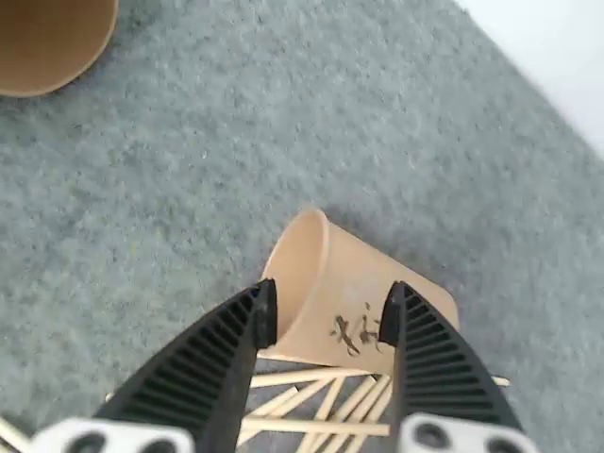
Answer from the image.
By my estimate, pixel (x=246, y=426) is 9.0 inches from the camera.
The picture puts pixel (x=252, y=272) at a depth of 9.3 inches.
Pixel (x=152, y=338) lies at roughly 8.8 inches from the camera.
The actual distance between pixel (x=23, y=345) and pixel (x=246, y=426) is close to 4.7 inches.
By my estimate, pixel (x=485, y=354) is 10.3 inches from the camera.
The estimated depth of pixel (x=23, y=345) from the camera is 8.2 inches.
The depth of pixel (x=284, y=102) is 9.7 inches.
